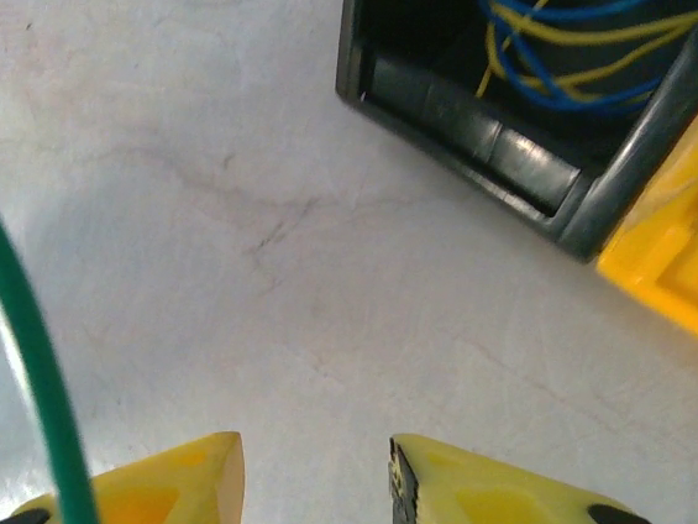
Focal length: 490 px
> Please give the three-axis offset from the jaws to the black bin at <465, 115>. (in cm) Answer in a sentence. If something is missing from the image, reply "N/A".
I can touch the black bin at <465, 115> with my fingertips by moving 5.0 cm right, 4.9 cm up and 10.1 cm forward.
